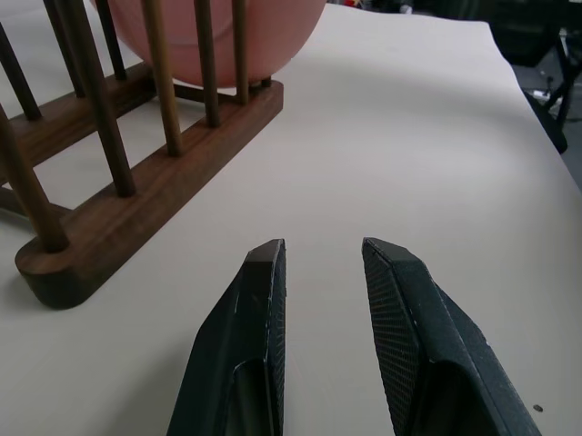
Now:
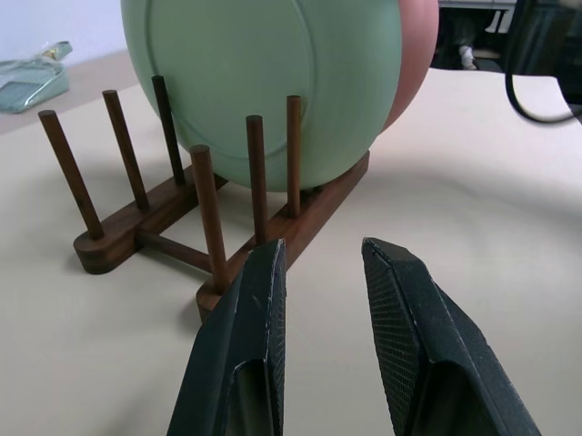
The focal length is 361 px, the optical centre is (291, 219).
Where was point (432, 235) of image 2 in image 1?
[346, 174]
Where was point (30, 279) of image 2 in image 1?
out of view
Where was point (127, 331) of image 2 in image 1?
out of view
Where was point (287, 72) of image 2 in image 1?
out of view
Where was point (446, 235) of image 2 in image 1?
[361, 173]
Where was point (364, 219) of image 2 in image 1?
[268, 157]
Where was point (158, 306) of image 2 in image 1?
out of view
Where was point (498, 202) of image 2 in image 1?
[423, 138]
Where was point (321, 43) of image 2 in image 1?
out of view
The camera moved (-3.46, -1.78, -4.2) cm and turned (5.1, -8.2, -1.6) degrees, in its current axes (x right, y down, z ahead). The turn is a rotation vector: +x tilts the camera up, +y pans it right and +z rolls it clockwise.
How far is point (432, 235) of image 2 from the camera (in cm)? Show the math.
Match in image 1: (346, 174)
Lens distortion: small
Corrected for the turn = (346, 174) rotated by (-5.1, 8.2, 1.6) degrees = (401, 208)
Shift in x = 401 − 432 = -31 px
Pixels from centre = 401 − 291 = 110 px
Depth = (focal length × move right − pixels from centre × move ahead) ÷ shift = (361 × (-3.46) − 110 × (-4.2)) ÷ (-31) = (-1249.06 − (-462)) ÷ (-31) = -787.06 ÷ (-31) = 25.4 cm
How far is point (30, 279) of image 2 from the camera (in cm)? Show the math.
Match in image 1: out of view, so can't triangulate
Estimated depth ≈ 21.4 cm
